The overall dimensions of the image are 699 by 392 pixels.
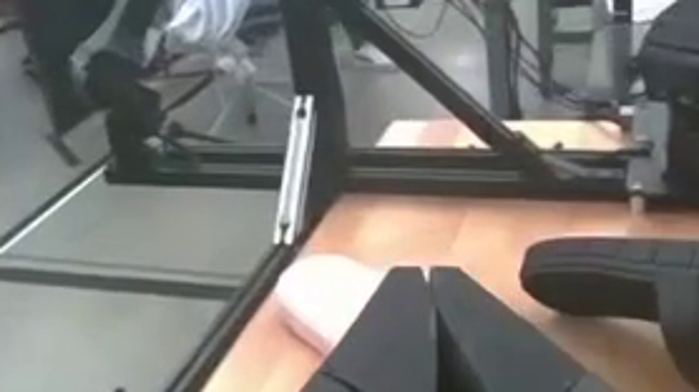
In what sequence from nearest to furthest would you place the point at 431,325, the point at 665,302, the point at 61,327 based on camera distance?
the point at 431,325
the point at 665,302
the point at 61,327

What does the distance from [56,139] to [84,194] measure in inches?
26.84

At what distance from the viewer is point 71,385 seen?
6.765 ft

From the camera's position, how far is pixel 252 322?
0.678 meters

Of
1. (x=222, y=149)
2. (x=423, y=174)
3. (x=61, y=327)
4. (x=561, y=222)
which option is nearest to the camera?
(x=561, y=222)

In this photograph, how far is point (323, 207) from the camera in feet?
2.743

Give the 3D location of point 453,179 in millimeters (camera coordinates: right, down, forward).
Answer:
(106, -17, 825)

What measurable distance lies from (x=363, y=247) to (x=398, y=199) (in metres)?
0.096

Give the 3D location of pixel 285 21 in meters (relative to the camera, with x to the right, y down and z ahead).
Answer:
(-0.063, -0.171, 0.791)

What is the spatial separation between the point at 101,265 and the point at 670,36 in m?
2.230

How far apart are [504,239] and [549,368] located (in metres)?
0.677

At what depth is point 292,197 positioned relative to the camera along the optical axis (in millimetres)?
795

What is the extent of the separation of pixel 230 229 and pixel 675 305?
2.291 meters

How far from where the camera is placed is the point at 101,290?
246.3cm

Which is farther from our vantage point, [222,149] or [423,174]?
[222,149]

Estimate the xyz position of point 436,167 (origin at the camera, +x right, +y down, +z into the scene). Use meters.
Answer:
(0.092, -0.031, 0.858)

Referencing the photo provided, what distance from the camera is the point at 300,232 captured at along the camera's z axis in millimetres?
792

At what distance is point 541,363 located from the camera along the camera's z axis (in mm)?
73

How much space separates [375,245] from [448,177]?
123 millimetres

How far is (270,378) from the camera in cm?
61.1

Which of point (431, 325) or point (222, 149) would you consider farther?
point (222, 149)

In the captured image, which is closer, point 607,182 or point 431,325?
point 431,325

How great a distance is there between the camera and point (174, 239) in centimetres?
269.7
